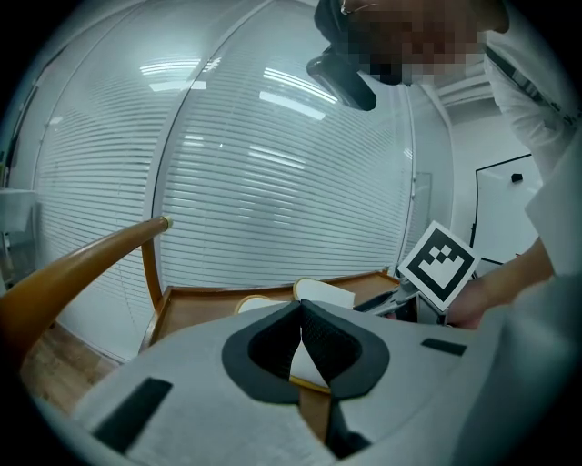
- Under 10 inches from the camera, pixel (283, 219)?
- no
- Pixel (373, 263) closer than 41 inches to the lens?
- yes
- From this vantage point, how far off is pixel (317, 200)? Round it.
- The camera is 18 inches from pixel (317, 200).
